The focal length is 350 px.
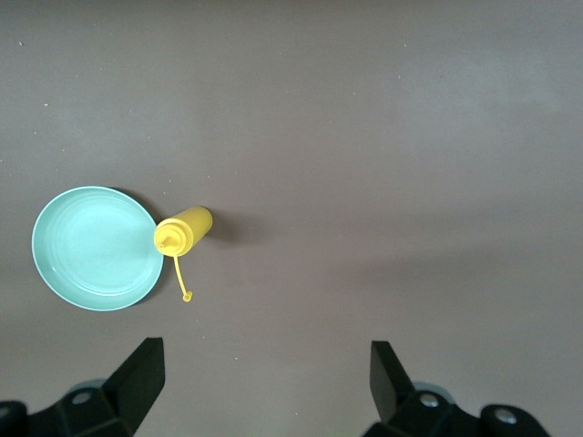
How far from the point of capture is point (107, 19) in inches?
19.86

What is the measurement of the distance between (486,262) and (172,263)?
20.54 inches

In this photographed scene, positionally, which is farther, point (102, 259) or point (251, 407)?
point (251, 407)

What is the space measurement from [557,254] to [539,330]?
13.9 centimetres

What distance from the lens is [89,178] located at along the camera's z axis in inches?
21.38

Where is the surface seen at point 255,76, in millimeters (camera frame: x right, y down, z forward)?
(-57, -214, 525)

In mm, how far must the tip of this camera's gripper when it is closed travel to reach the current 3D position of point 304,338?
461

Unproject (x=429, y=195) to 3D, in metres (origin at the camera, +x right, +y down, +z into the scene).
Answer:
(0.218, -0.040, 0.566)

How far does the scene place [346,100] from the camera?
53.6cm

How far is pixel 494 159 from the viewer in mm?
560

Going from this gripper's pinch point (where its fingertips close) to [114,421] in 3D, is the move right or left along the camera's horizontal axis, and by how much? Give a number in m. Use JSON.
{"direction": "left", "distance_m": 0.037}

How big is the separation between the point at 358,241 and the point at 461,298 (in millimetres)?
207

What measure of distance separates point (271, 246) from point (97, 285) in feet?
0.941

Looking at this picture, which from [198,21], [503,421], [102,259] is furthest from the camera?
[102,259]

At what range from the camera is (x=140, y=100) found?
0.526 meters

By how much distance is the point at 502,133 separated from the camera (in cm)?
55.3

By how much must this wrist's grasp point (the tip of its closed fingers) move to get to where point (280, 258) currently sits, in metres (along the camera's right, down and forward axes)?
(-0.012, 0.002, 0.411)

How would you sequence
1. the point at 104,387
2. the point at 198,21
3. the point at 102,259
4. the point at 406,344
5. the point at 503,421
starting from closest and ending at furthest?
the point at 503,421, the point at 104,387, the point at 198,21, the point at 102,259, the point at 406,344

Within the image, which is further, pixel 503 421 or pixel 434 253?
pixel 434 253

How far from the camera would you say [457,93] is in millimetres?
540

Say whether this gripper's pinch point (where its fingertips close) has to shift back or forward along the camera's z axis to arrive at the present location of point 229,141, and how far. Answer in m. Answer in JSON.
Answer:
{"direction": "forward", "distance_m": 0.376}

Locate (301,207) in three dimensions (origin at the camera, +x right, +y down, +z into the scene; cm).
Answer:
(1.1, -2.1, 56.1)

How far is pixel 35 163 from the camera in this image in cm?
53.6

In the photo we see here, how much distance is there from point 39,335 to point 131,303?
0.183 metres

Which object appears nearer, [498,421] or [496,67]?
[498,421]

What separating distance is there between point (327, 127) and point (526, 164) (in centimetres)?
32.7

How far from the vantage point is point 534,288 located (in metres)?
0.599
